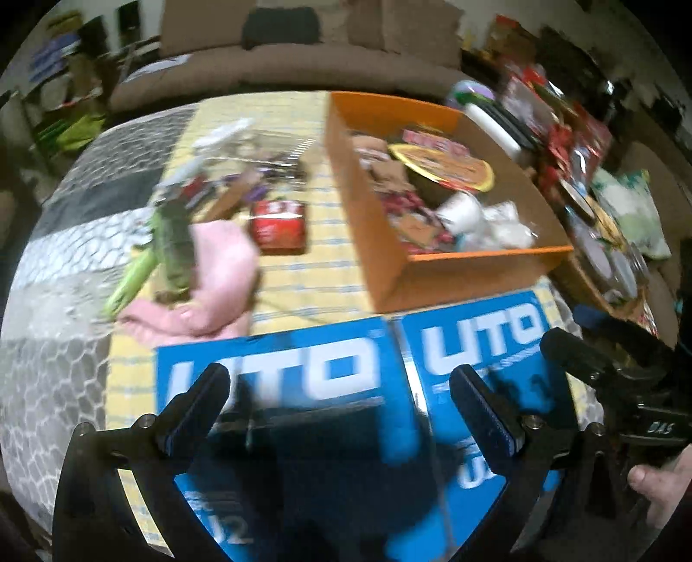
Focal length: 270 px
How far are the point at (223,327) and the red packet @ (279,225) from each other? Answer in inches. approximately 4.2 in
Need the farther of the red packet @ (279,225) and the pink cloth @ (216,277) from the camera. the red packet
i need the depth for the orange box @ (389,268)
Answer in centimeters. approximately 20.0 cm
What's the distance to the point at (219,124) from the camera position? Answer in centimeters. approximately 39.5 cm
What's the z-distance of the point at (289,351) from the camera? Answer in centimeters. approximately 16.7 cm
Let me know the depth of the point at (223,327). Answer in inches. approximately 7.7 in
